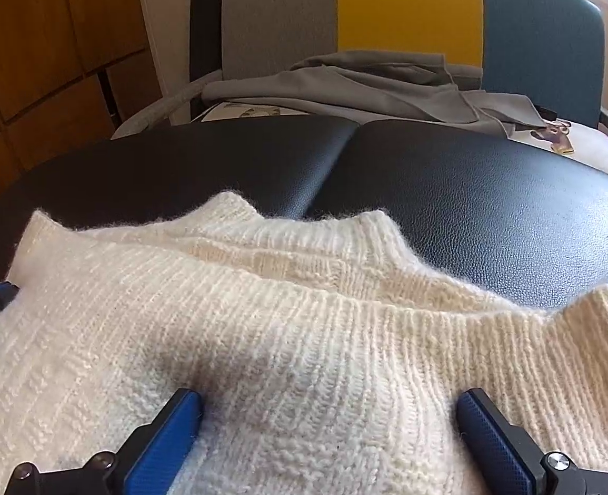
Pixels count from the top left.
the grey garment seen at 382,88 depth (mm) = 651
the spot at pixel 465,303 camera range (mm) = 127
real distance the spot at pixel 465,303 to the grey garment seen at 382,88 (mm) = 658
closer one (the spot at pixel 440,113, the spot at pixel 471,202) = spot at pixel 471,202
3D dist the spot at pixel 440,436 to the spot at pixel 471,202 (mm) = 192
estimated depth of the spot at pixel 241,292 (mm) = 139
depth of the spot at pixel 280,303 (mm) = 133
